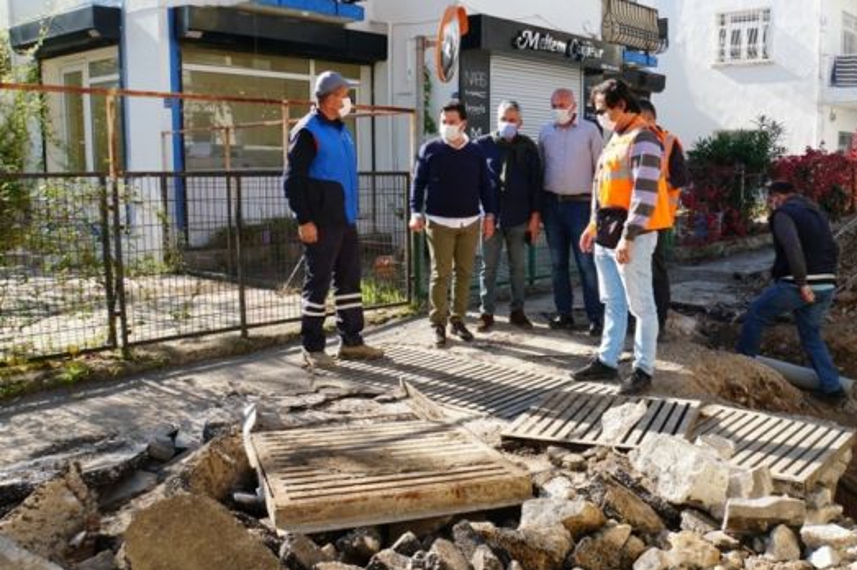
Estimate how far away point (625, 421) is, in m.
5.443
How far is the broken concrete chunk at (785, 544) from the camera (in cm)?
409.4
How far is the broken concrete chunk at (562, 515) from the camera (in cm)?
405.5
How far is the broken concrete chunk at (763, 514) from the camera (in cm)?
419.9
